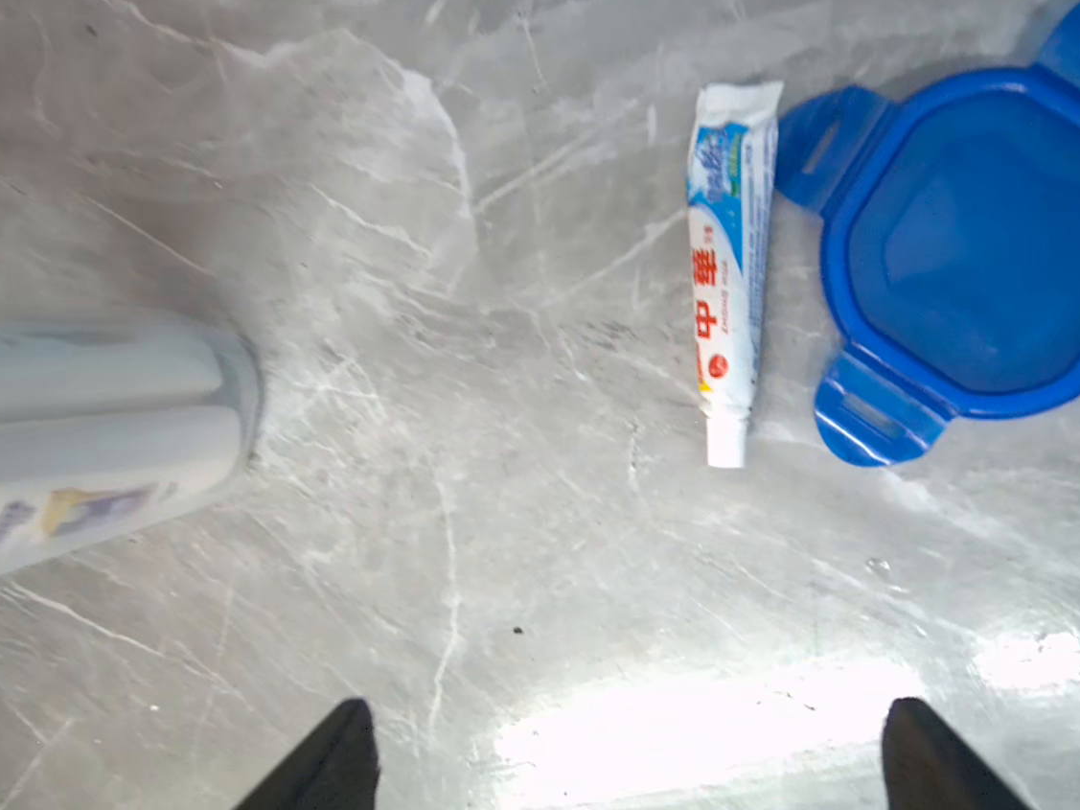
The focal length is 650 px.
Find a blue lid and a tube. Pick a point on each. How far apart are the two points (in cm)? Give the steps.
Blue lid: at (990, 195), depth ≈ 17.4 cm
Tube: at (735, 114), depth ≈ 19.0 cm
Difference in the image plane ≈ 7.1 cm
Depth difference = 19.0 - 17.4 = 1.6 cm
Total distance = √(difference in the image plane² + depth difference²) = √(7.1² + 1.6²) = 7.3 cm
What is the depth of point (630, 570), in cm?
21.1
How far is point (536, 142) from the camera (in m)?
0.214
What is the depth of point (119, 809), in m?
0.272
